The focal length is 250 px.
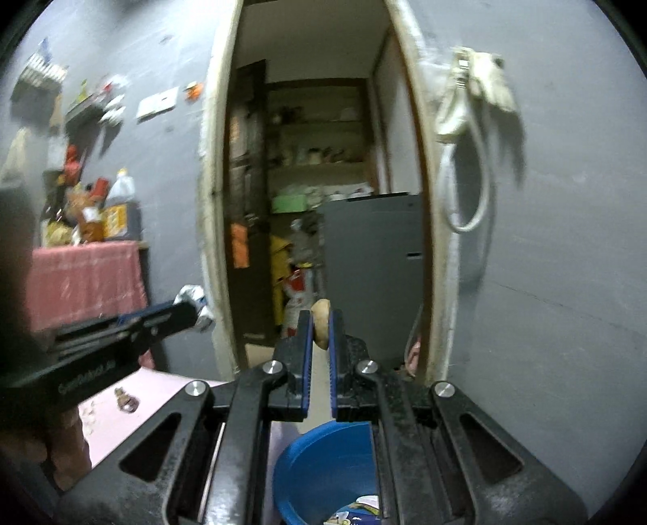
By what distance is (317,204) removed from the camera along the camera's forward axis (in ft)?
6.048

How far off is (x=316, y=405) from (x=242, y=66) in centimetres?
222.8

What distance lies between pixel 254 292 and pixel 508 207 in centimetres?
140.7

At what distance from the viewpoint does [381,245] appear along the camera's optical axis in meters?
1.063

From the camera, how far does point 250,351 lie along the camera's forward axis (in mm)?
1481

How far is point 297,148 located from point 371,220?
3.977 feet

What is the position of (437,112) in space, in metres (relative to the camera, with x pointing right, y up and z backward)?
(0.383, 0.461, -0.636)

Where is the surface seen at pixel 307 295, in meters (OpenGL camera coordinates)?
(-0.071, -0.258, -1.639)

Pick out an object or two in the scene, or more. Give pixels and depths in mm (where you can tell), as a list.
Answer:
- small tan round scrap (322, 327)
- bin (323, 468): 321 mm

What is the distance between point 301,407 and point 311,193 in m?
1.939

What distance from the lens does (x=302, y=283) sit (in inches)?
64.30

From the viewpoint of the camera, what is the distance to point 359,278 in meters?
1.067

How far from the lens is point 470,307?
27.09 inches

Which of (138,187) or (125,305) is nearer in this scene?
(125,305)

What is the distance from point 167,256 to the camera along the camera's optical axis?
26.92 inches

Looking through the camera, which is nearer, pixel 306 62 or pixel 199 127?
pixel 199 127

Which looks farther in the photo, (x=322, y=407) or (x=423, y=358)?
(x=322, y=407)

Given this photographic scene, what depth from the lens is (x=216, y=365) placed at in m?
0.726
